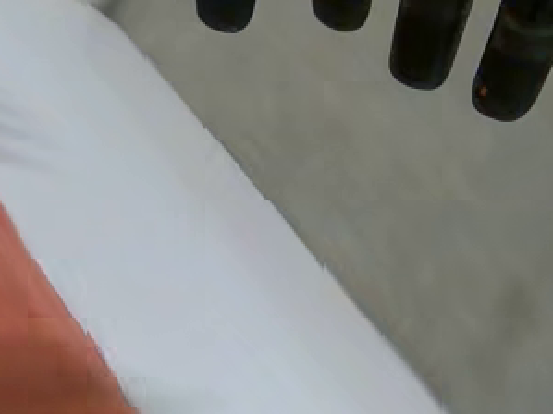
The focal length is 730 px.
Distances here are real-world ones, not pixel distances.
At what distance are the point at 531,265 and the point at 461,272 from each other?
0.191ft

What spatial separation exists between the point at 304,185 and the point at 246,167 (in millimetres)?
72

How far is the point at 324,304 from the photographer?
2.085 ft

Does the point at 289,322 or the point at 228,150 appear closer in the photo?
the point at 289,322

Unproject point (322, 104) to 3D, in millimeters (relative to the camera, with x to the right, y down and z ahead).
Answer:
(45, -101, 753)

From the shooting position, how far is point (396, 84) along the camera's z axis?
71.8 cm

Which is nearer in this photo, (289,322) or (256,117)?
(289,322)

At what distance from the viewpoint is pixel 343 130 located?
2.421 feet

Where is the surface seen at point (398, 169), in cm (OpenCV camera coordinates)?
(11.2, -3.4, 70.3)

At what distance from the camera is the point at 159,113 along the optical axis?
743 mm

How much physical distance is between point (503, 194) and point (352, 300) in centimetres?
16.4

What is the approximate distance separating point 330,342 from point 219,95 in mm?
347

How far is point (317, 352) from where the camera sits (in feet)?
1.82

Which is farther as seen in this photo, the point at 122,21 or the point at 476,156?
the point at 122,21

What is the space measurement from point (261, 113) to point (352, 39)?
11.8cm

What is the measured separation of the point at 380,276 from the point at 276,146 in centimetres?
17.8

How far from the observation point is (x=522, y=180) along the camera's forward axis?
0.65 meters

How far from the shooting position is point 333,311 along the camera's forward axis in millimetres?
637

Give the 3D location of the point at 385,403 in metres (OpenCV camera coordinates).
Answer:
(0.084, 0.153, 0.564)

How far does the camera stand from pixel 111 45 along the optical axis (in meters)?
0.80

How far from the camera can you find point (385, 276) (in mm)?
692
